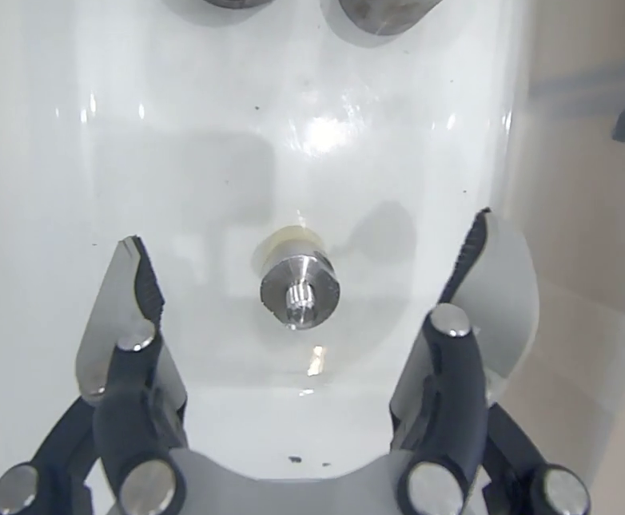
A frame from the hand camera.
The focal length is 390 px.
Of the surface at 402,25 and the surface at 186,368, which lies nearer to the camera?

Looks like the surface at 402,25.

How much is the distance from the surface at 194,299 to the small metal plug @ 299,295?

Around 7.0 centimeters, point to point.

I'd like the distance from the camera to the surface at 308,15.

It's about 13.8 centimeters away.

